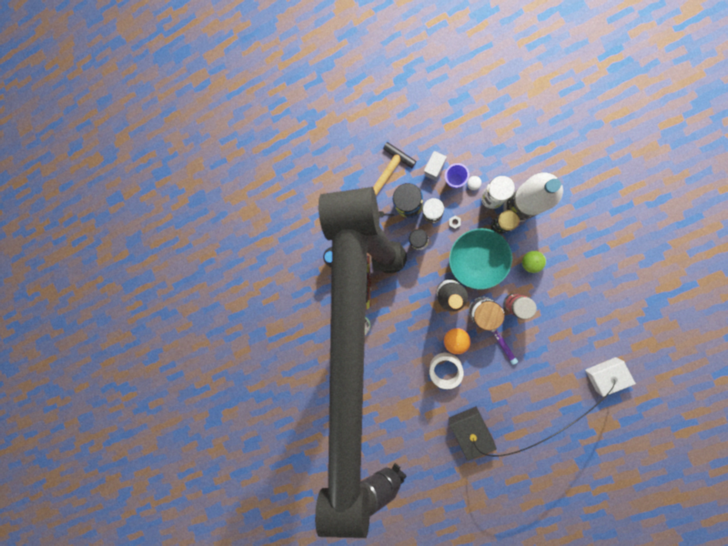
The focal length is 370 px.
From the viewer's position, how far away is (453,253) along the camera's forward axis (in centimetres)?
109.5

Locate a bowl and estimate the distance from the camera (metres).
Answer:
(480,258), 1.112 metres

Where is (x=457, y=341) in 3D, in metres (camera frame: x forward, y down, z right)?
(1.065, 0.199, 0.271)

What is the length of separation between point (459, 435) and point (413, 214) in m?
0.67

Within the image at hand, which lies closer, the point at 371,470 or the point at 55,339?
the point at 371,470

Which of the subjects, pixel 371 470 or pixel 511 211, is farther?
pixel 371 470

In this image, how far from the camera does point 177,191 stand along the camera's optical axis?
50.76 inches

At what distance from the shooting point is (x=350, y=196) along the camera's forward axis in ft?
1.83

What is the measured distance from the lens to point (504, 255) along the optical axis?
107.2 centimetres

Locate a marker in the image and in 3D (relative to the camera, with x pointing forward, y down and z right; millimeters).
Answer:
(504, 346), at (1092, 218, 418)

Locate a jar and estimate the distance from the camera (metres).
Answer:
(408, 199), 1.031 metres

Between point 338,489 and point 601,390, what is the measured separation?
80.8 centimetres

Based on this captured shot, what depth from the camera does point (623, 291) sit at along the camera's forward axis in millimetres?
1049

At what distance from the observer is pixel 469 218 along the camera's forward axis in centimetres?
111.9

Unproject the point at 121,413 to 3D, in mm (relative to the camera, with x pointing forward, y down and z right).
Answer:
(1352, 518, -893)

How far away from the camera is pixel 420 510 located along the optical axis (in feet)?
3.83

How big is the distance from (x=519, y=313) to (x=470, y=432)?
1.278 ft

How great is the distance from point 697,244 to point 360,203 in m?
1.04

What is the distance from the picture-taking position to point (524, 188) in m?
0.87

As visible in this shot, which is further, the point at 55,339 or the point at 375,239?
the point at 55,339
